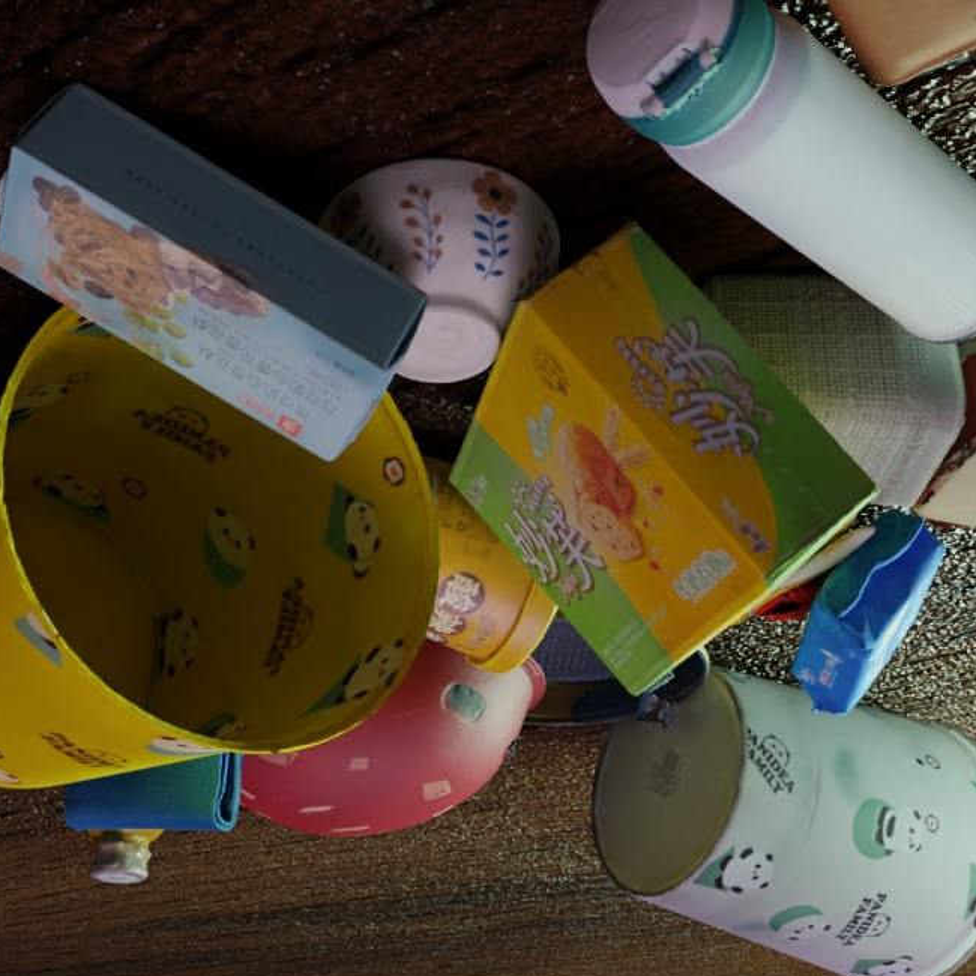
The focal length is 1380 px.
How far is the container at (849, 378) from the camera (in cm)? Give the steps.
Edges: (719, 276), (908, 508)
True size ≈ 14.6 cm
Apparent size = sqrt((908 - 719)^2 + (508 - 276)^2) = 299 px
Depth = focal length * true size / apparent size = 1380 * 14.6 / 299 = 67.4 cm
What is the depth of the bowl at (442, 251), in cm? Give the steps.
Edges: (378, 168), (482, 373)
True size ≈ 10.5 cm
Apparent size = sqrt((482 - 378)^2 + (373 - 168)^2) = 230 px
Depth = focal length * true size / apparent size = 1380 * 10.5 / 230 = 63.0 cm
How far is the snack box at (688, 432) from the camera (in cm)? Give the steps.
Edges: (518, 306), (775, 590)
True size ≈ 18.1 cm
Apparent size = sqrt((775 - 518)^2 + (590 - 306)^2) = 383 px
Depth = focal length * true size / apparent size = 1380 * 18.1 / 383 = 65.2 cm
